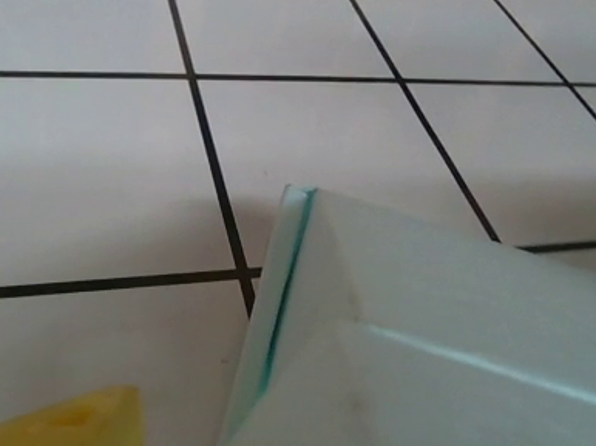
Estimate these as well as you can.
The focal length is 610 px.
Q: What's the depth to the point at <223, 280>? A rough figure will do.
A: Roughly 19 cm from the viewpoint.
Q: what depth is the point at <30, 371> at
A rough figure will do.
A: I'd say 16 cm.
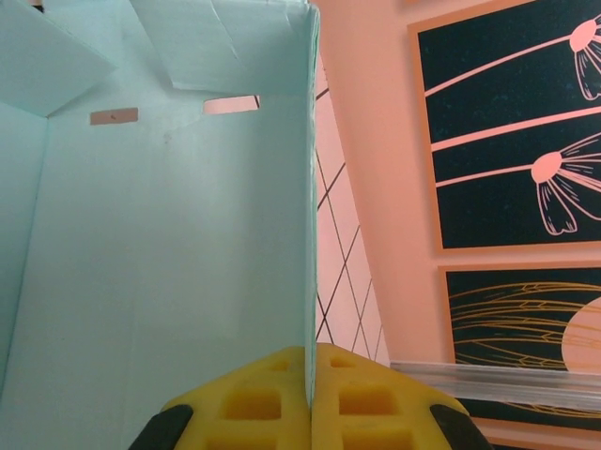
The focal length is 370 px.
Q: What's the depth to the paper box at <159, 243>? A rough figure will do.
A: Roughly 16 cm from the viewpoint.
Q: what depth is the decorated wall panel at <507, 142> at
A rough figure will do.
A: I'd say 47 cm.
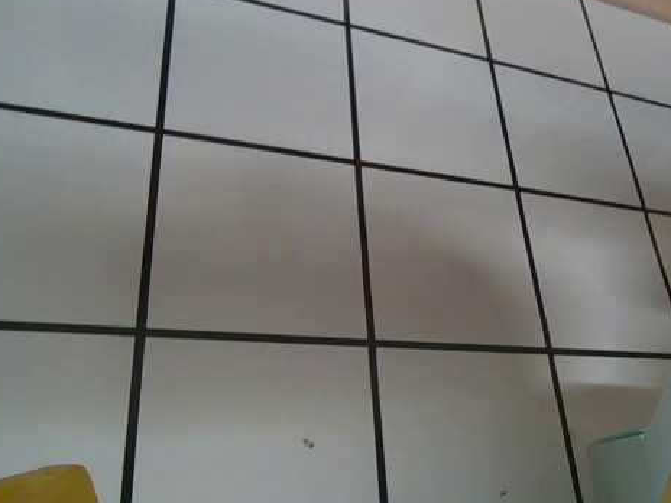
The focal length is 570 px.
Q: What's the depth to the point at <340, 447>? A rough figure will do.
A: Roughly 24 cm from the viewpoint.
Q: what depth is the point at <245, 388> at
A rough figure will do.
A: I'd say 24 cm.
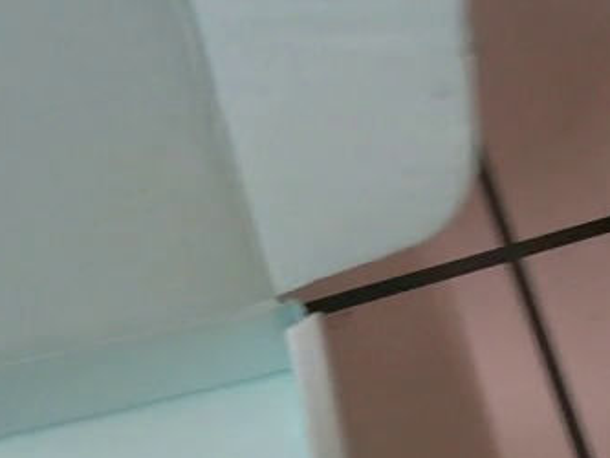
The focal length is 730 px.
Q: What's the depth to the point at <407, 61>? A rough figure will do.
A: Roughly 9 cm from the viewpoint.
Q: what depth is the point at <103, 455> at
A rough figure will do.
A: I'd say 16 cm.
